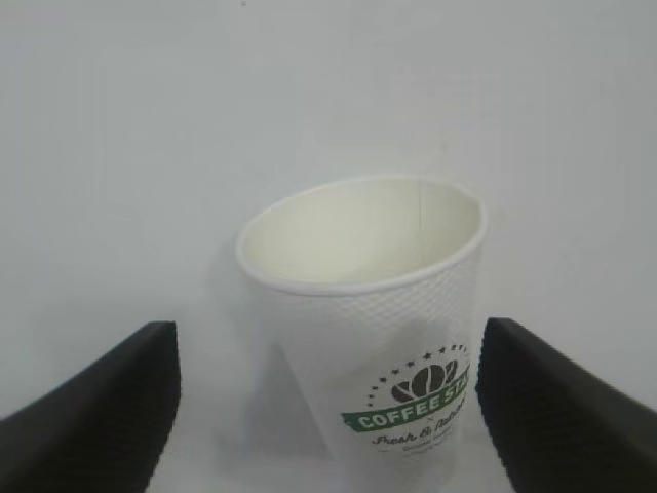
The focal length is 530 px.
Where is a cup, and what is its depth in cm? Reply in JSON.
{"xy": [380, 308], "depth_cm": 14.9}
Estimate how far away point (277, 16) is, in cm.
24.5
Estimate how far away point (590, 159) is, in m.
0.235
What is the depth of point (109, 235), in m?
0.312
